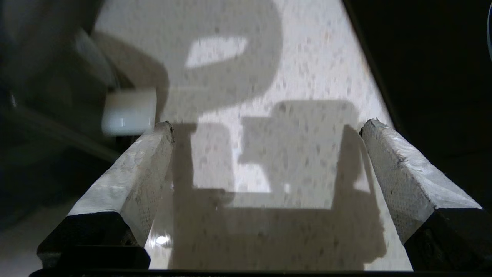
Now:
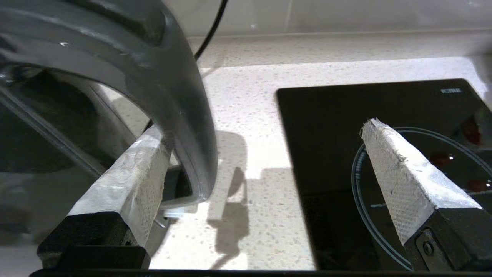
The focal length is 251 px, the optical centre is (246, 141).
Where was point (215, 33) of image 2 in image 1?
out of view
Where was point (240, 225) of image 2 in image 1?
[266, 152]
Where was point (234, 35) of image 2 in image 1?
out of view
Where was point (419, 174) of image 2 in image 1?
on the gripper
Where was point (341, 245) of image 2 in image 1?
[481, 176]
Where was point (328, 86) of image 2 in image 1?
out of view
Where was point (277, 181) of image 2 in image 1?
[331, 67]
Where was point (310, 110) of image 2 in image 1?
out of view
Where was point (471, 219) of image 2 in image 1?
on the gripper
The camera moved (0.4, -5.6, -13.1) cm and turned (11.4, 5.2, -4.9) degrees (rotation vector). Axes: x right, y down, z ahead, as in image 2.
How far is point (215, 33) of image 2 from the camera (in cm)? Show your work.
In image 1: out of view, so can't triangulate
Depth ≈ 35.3 cm
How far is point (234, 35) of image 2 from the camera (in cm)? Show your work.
In image 1: out of view, so can't triangulate
Depth ≈ 36.1 cm
